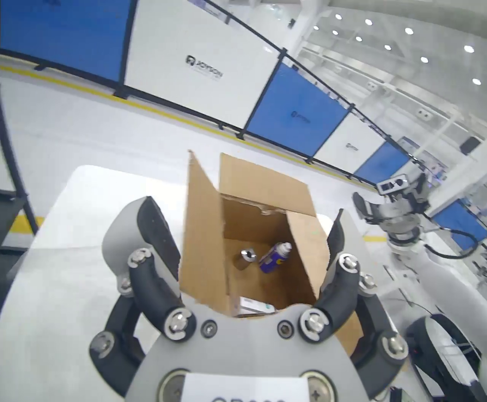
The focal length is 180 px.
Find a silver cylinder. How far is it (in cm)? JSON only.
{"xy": [245, 259], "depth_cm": 44.5}
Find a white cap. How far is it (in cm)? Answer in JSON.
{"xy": [285, 248], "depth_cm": 44.8}
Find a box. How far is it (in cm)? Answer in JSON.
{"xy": [263, 213], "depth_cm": 45.0}
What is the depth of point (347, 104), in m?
2.816
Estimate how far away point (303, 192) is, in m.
0.549
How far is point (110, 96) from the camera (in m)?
1.786
